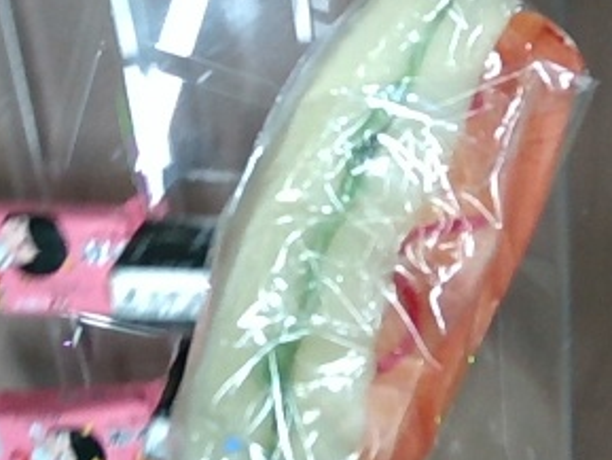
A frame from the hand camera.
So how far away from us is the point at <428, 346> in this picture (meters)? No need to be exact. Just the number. 0.14
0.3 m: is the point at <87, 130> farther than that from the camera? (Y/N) Y
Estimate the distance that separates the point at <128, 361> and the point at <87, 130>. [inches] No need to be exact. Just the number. 5
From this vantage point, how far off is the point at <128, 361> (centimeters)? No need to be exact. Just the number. 47
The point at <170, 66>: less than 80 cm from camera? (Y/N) Y
